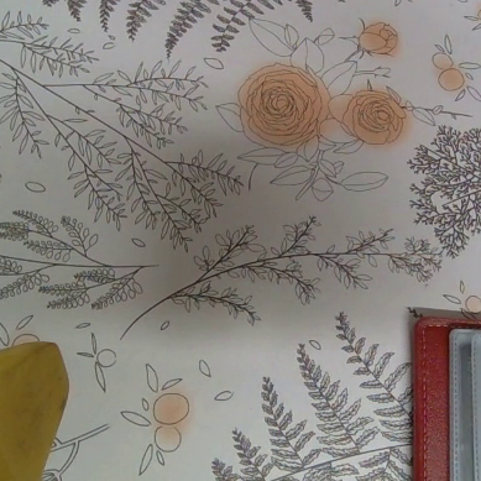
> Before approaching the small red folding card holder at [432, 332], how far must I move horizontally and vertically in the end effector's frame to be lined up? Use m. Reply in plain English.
Aligning the claw with the small red folding card holder at [432, 332] in the gripper's own frame takes 0.05 meters right and 0.06 meters down.
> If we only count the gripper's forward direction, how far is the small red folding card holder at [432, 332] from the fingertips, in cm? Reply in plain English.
The small red folding card holder at [432, 332] lies ahead of the gripper tips, along the gripper axis, by 7 centimeters.
